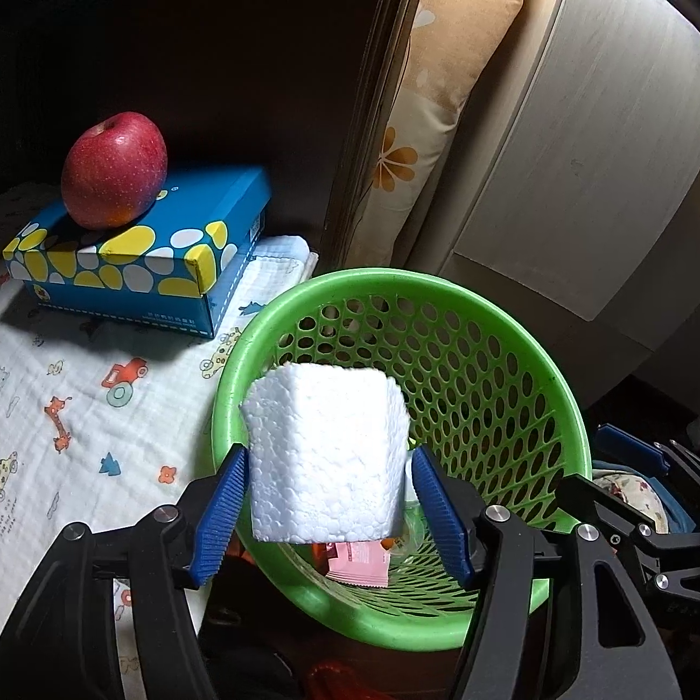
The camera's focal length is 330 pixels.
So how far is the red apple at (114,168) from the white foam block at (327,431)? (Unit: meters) Best guess: 0.206 m.
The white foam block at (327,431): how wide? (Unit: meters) Maybe 0.055 m.
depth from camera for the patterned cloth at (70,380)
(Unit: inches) Estimated at 8.3 in.
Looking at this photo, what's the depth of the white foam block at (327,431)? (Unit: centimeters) Its depth is about 10.5 cm.
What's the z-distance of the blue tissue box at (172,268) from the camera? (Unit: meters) 0.184 m, roughly.
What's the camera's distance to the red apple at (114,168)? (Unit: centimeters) The depth is 15.1 cm.
